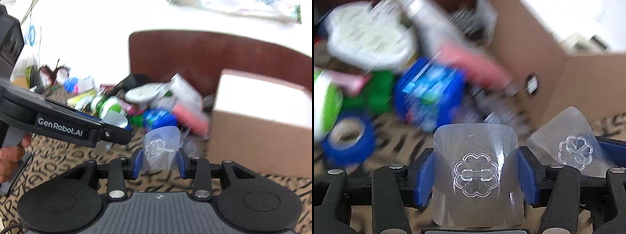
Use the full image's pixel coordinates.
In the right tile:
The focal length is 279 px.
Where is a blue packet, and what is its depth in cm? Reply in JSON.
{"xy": [430, 93], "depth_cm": 26.9}
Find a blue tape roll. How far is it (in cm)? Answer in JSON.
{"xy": [350, 137], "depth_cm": 25.9}
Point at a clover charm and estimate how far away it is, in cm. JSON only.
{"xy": [477, 174], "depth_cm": 12.8}
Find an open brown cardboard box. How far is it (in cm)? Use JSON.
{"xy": [605, 74], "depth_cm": 28.4}
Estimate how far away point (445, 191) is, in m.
0.13
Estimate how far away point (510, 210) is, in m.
0.12
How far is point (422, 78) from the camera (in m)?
0.28
